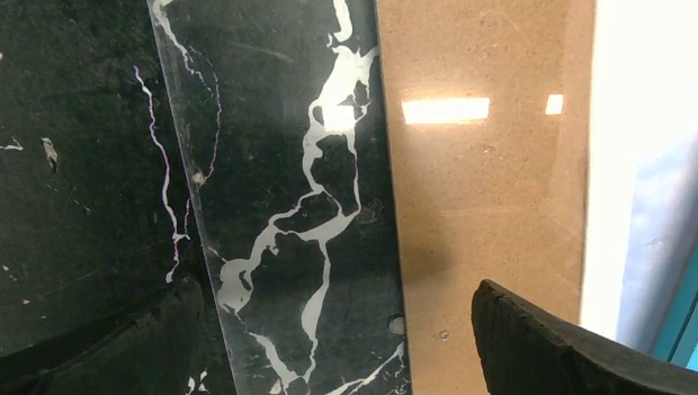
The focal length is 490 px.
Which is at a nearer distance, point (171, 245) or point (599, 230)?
point (171, 245)

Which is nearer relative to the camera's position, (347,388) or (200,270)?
(200,270)

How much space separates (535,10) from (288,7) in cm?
6.4

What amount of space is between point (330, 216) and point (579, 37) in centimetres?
8.6

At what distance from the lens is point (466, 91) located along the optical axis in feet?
0.451

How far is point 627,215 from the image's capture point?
0.168 meters

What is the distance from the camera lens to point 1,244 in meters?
0.131

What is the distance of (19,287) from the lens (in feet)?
0.450

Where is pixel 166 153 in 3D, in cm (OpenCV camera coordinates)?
(-4.9, -1.2, 12.9)

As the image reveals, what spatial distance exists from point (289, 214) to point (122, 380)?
0.066 meters

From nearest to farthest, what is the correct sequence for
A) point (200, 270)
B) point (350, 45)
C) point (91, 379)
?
1. point (91, 379)
2. point (350, 45)
3. point (200, 270)

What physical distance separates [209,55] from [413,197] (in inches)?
2.77

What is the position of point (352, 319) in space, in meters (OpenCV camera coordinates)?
(0.001, 0.043, 0.168)

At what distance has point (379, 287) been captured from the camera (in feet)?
0.538

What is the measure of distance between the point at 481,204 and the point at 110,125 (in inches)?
4.30

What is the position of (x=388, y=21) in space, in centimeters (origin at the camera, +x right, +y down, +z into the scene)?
(1.0, -4.4, 12.5)

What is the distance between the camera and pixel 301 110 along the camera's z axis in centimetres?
13.2

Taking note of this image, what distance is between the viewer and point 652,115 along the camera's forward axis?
0.151 metres

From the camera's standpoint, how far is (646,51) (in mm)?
141

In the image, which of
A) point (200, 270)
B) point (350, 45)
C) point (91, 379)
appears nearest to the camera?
point (91, 379)

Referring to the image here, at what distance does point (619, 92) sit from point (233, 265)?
4.99 inches

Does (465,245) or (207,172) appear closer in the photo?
(207,172)

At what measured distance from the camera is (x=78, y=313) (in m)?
0.145
